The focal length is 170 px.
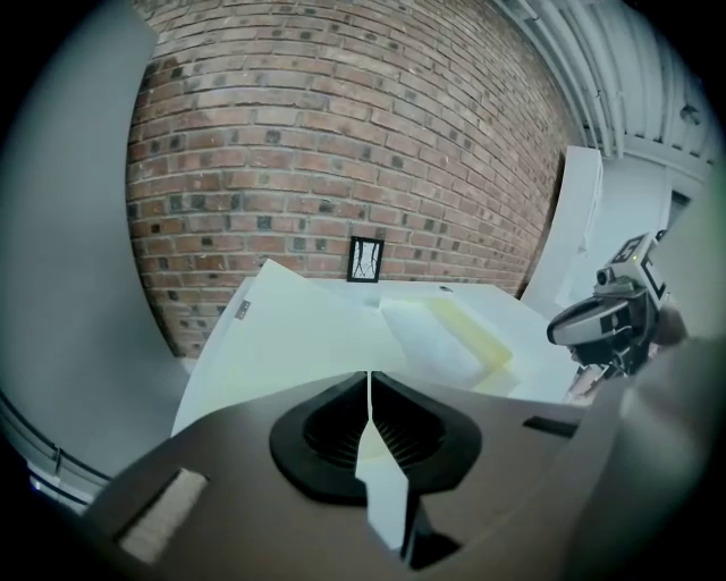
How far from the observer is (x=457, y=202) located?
1.970 feet

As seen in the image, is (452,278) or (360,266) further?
(452,278)

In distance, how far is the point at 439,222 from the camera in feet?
2.04

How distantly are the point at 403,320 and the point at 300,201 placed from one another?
1.415 ft

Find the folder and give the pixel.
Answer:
(306,330)

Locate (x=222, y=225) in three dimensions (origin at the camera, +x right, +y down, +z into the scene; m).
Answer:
(-0.406, -0.179, 0.390)

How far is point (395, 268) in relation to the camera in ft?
2.14

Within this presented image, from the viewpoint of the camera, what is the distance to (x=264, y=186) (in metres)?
0.39

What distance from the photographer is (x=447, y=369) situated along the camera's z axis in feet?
0.98

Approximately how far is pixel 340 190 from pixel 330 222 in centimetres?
10.2

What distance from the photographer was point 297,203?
0.44 m

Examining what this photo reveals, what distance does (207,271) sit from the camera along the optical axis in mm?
425

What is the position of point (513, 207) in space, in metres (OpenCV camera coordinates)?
(0.806, -0.442, 0.714)

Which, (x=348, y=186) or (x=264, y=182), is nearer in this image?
(x=264, y=182)

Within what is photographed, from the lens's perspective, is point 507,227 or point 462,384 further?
point 507,227

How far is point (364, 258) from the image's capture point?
0.56 m

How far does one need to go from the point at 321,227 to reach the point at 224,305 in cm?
43.3

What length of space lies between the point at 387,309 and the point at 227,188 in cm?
55.1
